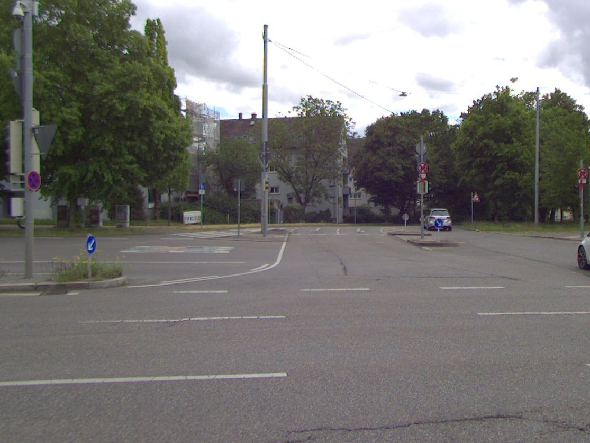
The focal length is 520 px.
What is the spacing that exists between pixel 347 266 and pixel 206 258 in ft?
14.7

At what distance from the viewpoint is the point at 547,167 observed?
124ft

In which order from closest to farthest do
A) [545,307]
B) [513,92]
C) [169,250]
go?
1. [545,307]
2. [169,250]
3. [513,92]

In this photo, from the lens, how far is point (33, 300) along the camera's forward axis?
398 inches

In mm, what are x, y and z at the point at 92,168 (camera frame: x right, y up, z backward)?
(-10753, 2729, -28512)

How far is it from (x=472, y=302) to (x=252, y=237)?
16422mm

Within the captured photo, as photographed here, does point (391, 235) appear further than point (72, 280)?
Yes

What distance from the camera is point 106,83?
26.0m

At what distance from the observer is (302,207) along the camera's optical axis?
57.3m

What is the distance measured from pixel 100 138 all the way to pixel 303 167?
42.7 m

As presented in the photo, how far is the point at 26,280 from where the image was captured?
1169 centimetres

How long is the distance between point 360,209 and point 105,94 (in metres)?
45.1

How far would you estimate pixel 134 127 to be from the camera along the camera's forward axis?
1139 inches

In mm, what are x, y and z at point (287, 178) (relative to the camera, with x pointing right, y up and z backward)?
(-955, 5445, -69060)

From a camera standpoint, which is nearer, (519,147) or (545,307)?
(545,307)

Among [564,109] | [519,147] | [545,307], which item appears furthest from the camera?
[564,109]

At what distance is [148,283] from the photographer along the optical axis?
12.1 metres

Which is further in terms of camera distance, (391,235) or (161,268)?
(391,235)

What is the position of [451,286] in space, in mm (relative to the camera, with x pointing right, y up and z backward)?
(3337, -1332, -10976)

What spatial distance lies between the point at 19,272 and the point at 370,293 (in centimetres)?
835

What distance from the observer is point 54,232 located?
26.3 m

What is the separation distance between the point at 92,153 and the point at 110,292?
1895cm

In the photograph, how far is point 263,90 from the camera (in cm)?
2984
